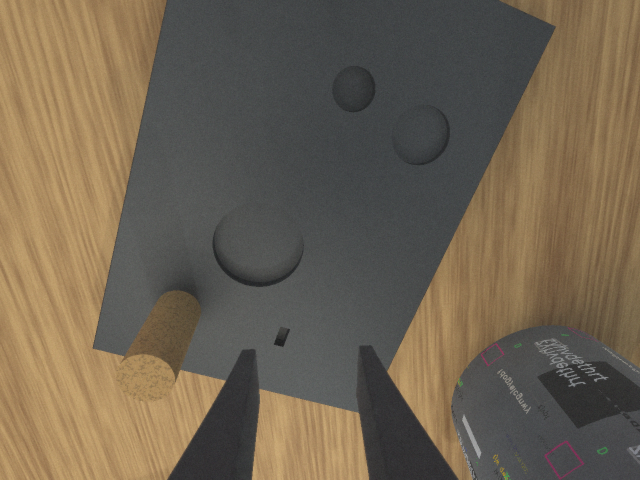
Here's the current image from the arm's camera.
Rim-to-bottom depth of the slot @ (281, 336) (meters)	0.005
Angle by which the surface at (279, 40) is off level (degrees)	0
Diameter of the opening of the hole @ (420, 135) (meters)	0.020
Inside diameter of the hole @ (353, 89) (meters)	0.014
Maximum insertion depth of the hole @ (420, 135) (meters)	0.003
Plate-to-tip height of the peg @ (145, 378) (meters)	0.039
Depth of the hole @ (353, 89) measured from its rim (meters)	0.006
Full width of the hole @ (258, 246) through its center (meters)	0.033
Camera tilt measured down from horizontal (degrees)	69
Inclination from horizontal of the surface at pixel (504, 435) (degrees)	86
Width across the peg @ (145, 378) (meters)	0.017
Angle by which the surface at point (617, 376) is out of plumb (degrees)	4
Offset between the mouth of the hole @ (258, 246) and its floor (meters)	0.004
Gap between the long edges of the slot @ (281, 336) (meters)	0.004
